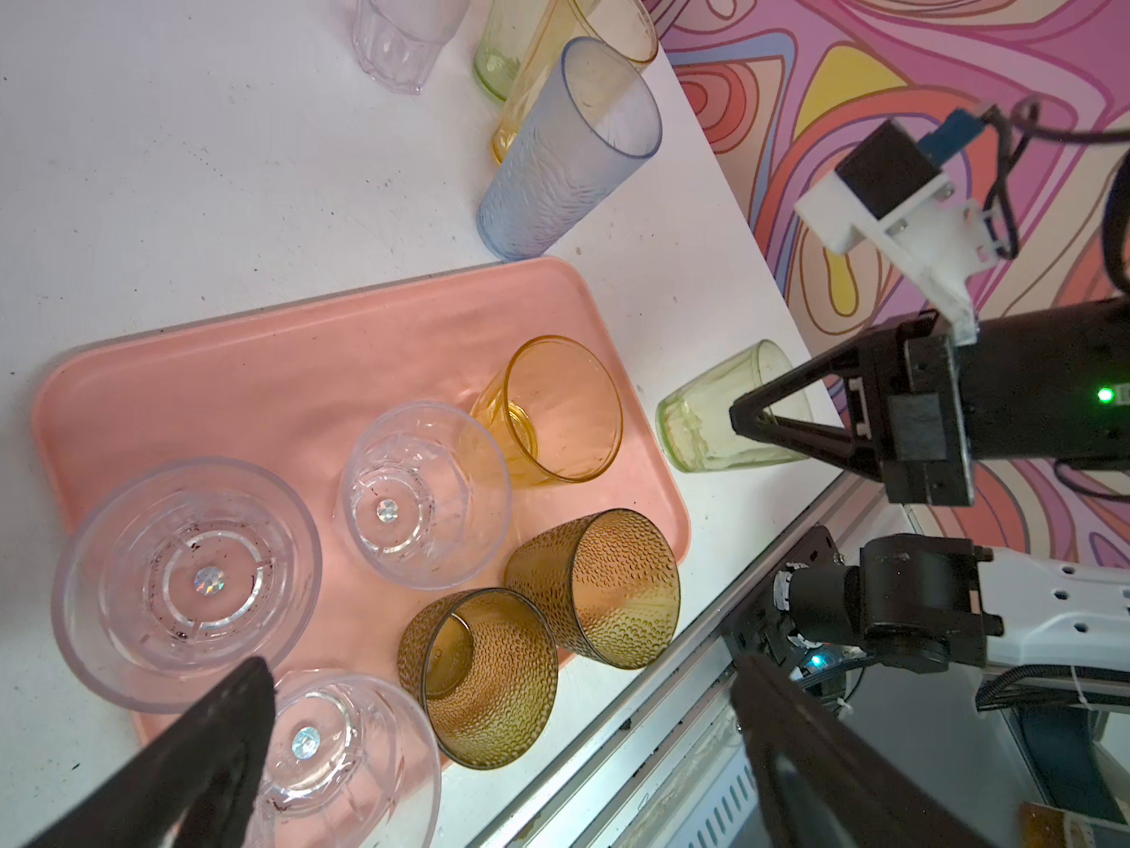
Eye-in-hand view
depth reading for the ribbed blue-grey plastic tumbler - 11.1 in
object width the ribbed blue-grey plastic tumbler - 3.0 in
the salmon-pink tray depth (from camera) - 11.2 in
